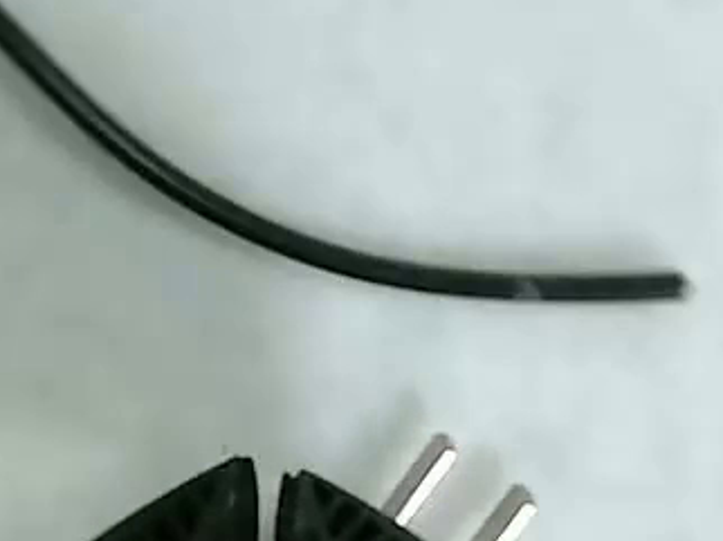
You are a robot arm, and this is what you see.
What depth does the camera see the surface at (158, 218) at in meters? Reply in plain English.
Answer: From where the picture was taken, the surface at (158, 218) is about 0.126 meters away.
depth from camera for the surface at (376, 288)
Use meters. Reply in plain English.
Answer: The depth of the surface at (376, 288) is 0.129 meters.
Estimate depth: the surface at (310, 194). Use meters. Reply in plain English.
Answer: Relative to the camera, the surface at (310, 194) sits at a depth of 0.126 meters.
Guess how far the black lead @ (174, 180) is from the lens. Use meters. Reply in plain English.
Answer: The black lead @ (174, 180) sits 0.124 meters from the camera.
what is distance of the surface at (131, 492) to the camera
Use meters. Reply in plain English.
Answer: The camera is separated from the surface at (131, 492) by 0.134 meters.
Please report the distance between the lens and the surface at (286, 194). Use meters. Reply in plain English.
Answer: The surface at (286, 194) sits 0.126 meters from the camera.
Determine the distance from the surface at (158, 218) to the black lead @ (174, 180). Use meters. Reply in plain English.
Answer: The direct distance between the surface at (158, 218) and the black lead @ (174, 180) works out to 0.005 meters.
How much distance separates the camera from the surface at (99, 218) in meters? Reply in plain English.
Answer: From the viewpoint of this photo, the surface at (99, 218) is 0.126 meters away.
